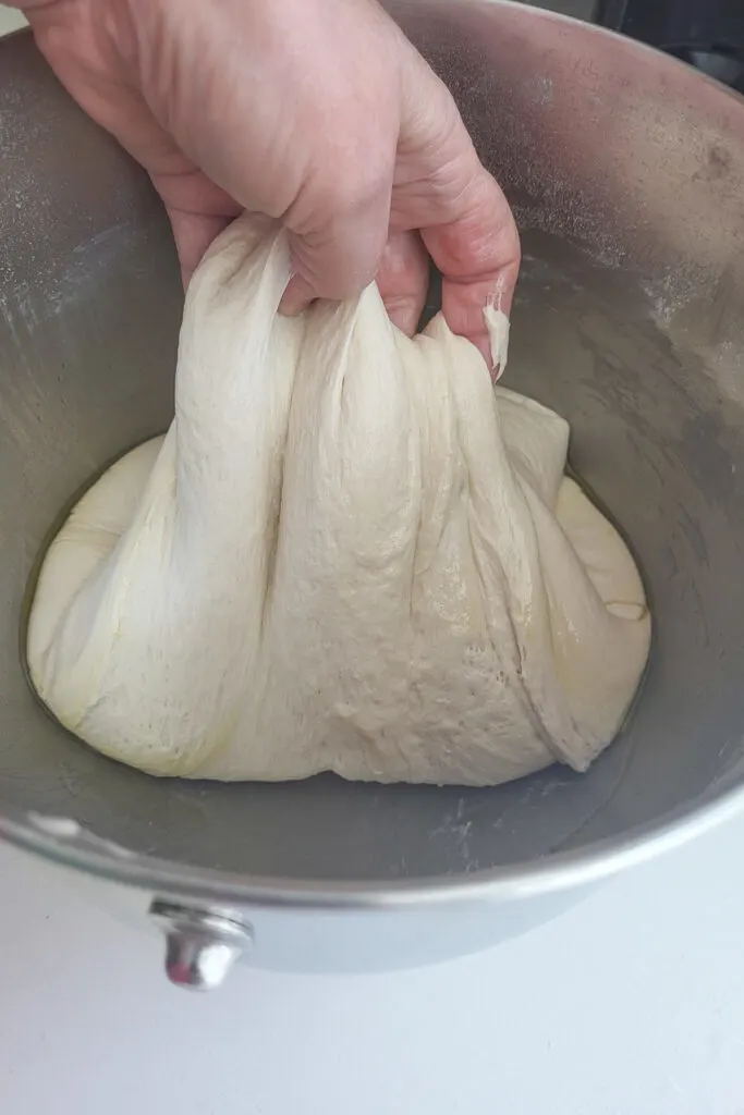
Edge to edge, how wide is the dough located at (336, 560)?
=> 21.0 centimetres.
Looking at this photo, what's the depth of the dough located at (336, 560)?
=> 46.7 centimetres.
